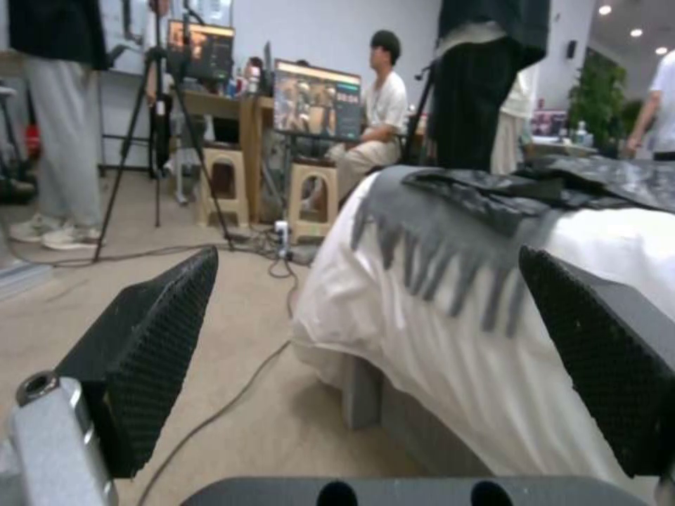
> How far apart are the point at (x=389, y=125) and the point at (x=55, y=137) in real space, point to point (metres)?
That's roughly 1.99 meters.
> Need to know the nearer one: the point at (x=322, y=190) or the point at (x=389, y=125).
the point at (x=322, y=190)
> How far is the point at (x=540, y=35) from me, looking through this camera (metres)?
Somewhere near 1.05 meters.
